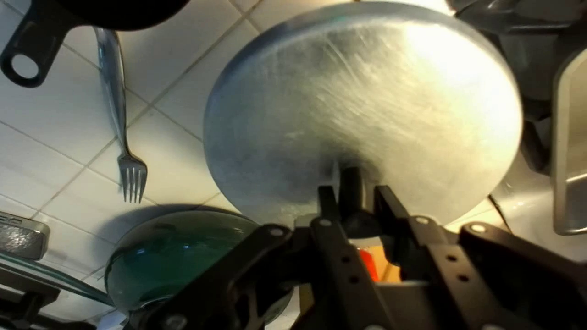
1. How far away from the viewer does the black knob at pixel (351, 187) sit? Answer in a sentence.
The camera sees the black knob at pixel (351, 187) at a depth of 15.6 cm.
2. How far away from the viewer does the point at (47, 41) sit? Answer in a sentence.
The camera sees the point at (47, 41) at a depth of 19.1 cm.
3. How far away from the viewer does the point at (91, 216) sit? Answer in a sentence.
The camera sees the point at (91, 216) at a depth of 39.3 cm.
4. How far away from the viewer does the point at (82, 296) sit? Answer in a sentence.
The camera sees the point at (82, 296) at a depth of 54.3 cm.
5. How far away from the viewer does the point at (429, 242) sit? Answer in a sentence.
The camera sees the point at (429, 242) at a depth of 11.0 cm.
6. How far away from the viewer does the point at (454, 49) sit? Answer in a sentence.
The camera sees the point at (454, 49) at a depth of 12.4 cm.
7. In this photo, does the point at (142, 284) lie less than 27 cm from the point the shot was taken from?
No.
